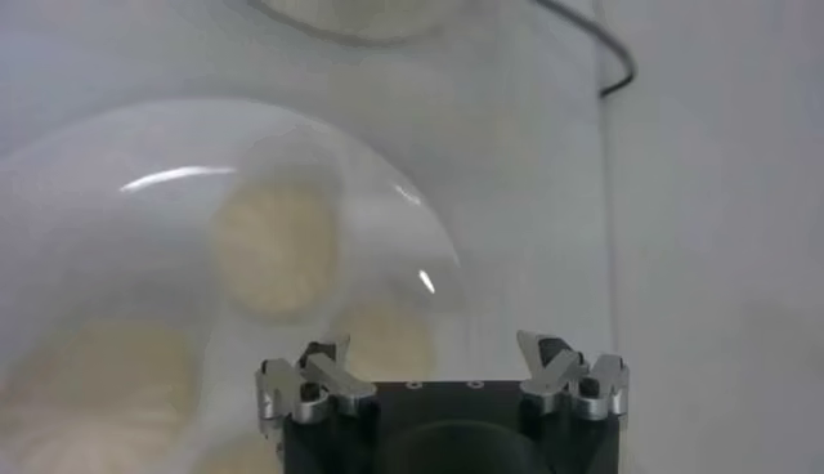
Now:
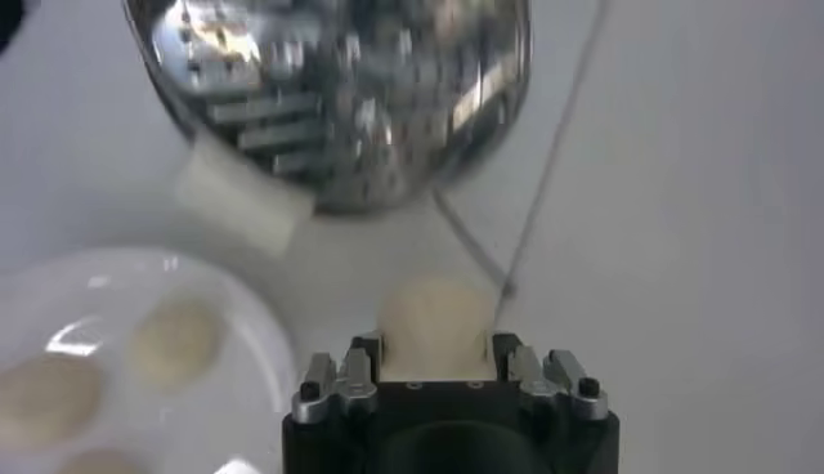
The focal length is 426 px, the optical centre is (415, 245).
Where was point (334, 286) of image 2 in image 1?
[437, 116]
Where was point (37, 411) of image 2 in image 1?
[122, 403]
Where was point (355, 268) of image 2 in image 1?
[452, 87]
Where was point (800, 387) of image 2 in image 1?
out of view
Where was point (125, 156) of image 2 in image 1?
out of view
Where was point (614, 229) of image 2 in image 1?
out of view
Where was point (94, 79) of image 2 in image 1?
out of view
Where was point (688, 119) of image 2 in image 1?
out of view
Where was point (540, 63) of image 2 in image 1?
out of view
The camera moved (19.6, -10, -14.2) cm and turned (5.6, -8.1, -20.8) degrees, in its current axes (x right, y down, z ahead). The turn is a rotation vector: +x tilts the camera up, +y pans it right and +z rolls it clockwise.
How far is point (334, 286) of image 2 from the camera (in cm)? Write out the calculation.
Match in image 1: (437, 116)
Lens distortion: small
With the camera's turn undone = (437, 116) rotated by (-5.6, 8.1, 20.8) degrees = (533, 184)
Parallax in x = 533 - 334 = 199 px
Pixels from centre = 533 - 415 = 118 px
Depth = (focal length * move right - pixels from centre * move ahead) / parallax = (426 * 19.6 - 118 * (-14.2)) / 199 = (8349.6 - (-1675.6)) / 199 = 10025.2 / 199 = 50.4 cm
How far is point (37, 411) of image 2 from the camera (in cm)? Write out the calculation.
Match in image 1: (122, 403)
Lens distortion: small
With the camera's turn undone = (122, 403) rotated by (-5.6, 8.1, 20.8) degrees = (155, 336)
Parallax in x = 155 - 37 = 118 px
Pixels from centre = 155 - 415 = -260 px
Depth = (focal length * move right - pixels from centre * move ahead) / parallax = (426 * 19.6 - (-260) * (-14.2)) / 118 = (8349.6 - 3692) / 118 = 4657.6 / 118 = 39.5 cm
